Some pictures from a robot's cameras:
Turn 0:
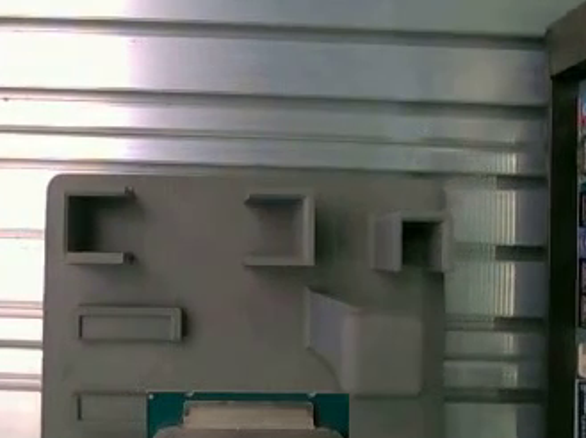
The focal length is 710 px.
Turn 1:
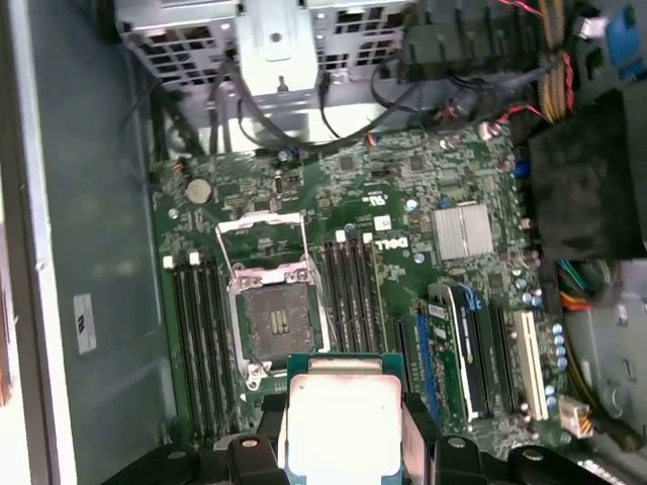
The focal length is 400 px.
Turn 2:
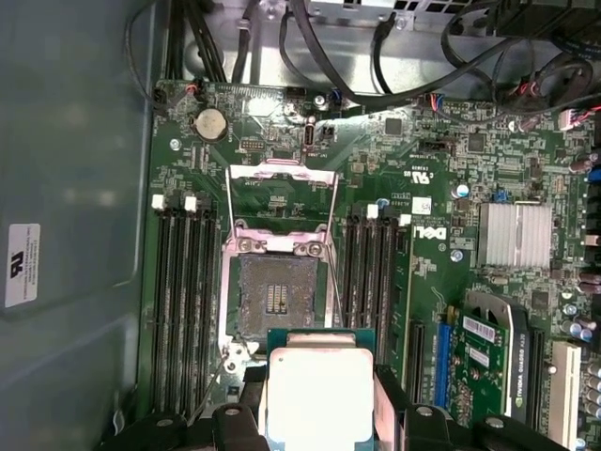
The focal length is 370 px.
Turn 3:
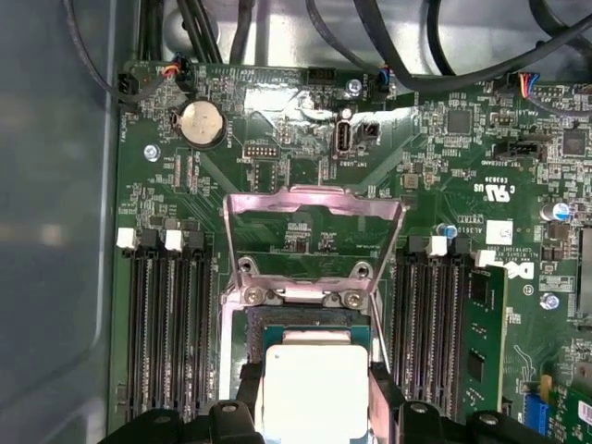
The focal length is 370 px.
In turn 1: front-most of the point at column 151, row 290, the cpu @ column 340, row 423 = cpu @ column 340, row 423
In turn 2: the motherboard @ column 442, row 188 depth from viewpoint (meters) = 0.254
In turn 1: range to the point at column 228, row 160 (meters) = 0.331
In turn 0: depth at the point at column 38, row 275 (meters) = 0.376
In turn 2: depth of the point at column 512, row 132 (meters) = 0.256
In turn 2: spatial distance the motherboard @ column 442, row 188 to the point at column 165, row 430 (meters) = 0.221
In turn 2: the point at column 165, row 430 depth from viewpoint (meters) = 0.098
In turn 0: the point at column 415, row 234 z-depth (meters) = 0.383
